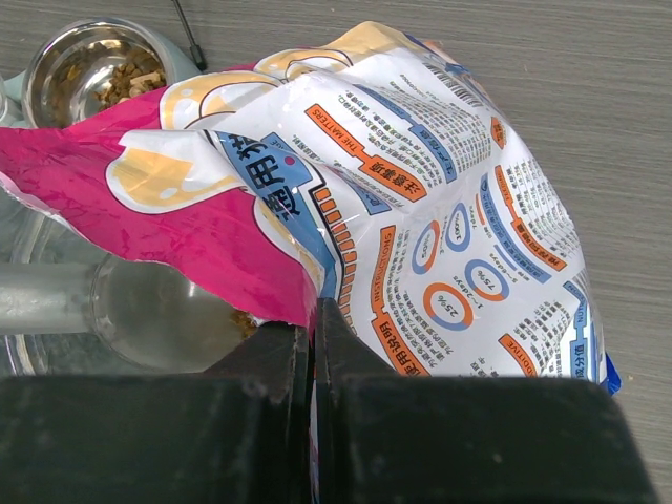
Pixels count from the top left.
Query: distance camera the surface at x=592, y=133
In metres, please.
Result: I'd estimate 0.418 metres.
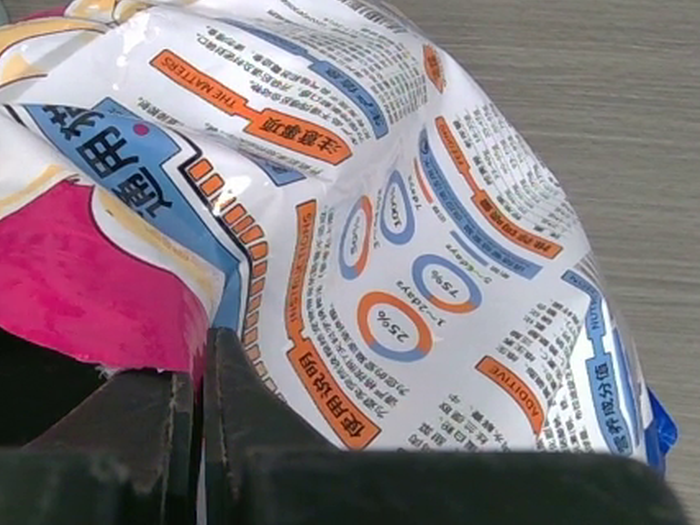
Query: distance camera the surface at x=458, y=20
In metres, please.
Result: I'd estimate 0.454 metres.
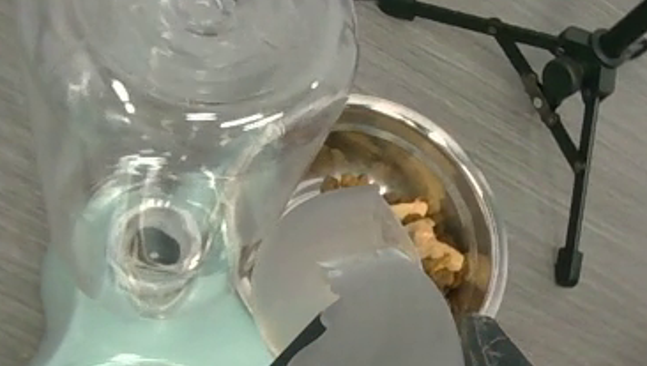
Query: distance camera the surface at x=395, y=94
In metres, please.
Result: I'd estimate 0.434 metres.
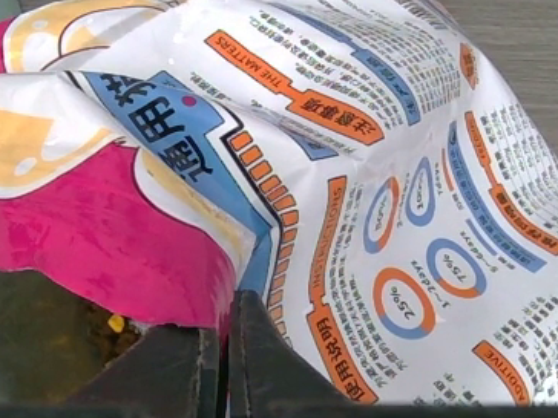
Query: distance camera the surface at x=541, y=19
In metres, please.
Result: I'd estimate 0.449 metres.
